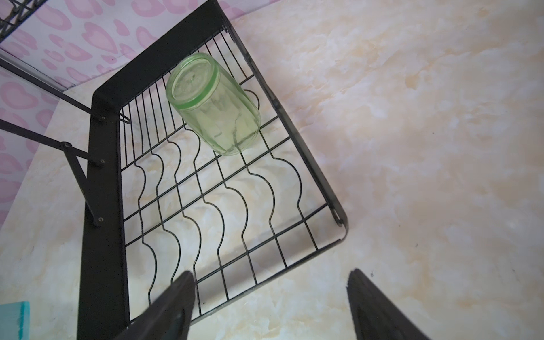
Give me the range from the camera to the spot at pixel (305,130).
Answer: Roughly 27 cm.
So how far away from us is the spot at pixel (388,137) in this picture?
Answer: 23 cm, roughly.
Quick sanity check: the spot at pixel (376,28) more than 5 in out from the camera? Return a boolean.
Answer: true
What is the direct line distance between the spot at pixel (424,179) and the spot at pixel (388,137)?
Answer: Roughly 6 cm in a straight line.
